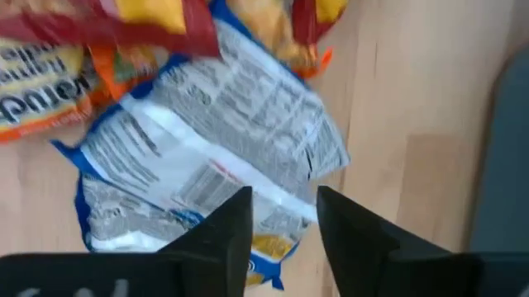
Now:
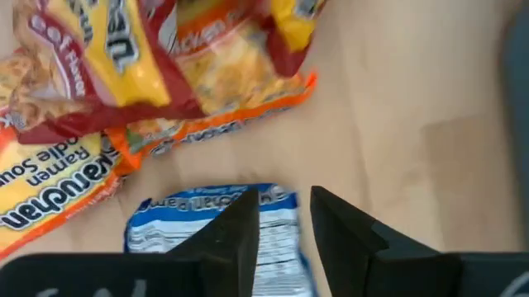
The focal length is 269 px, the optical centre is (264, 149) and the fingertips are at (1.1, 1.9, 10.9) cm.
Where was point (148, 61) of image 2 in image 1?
out of view
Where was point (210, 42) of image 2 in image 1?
out of view
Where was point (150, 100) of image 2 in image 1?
[160, 22]
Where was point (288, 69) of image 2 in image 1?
[309, 36]
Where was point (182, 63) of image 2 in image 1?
out of view
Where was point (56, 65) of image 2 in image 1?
out of view
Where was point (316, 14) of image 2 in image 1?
out of view
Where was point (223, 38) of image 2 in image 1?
out of view
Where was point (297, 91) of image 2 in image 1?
[309, 64]
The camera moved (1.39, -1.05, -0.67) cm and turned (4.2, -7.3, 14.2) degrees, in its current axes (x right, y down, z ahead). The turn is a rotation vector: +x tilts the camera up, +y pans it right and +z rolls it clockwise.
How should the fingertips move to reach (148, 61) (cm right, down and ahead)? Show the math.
In image 1: out of view, so can't triangulate
Depth by eye: about 10.9 cm
Right of the camera = (x - centre x) * depth / focal length = (148 - 264) * 10.9 / 269 = -4.7 cm
Down from the camera = (y - centre y) * depth / focal length = (61 - 149) * 10.9 / 269 = -3.6 cm
From the fingertips = (right, down, depth) - fingertips = (-4.7, -3.6, 10.9) - (1.1, 1.9, 10.9) = (-5.8, -5.5, 0.0) cm
Between the fingers? no
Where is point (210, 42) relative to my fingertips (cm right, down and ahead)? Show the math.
In image 1: out of view, so can't triangulate
Depth by eye: about 14.9 cm
Right of the camera = (x - centre x) * depth / focal length = (210 - 264) * 14.9 / 269 = -3.0 cm
Down from the camera = (y - centre y) * depth / focal length = (42 - 149) * 14.9 / 269 = -5.9 cm
From the fingertips = (right, down, depth) - fingertips = (-3.0, -5.9, 14.9) - (1.1, 1.9, 10.9) = (-4.1, -7.8, 4.0) cm
Between the fingers? no
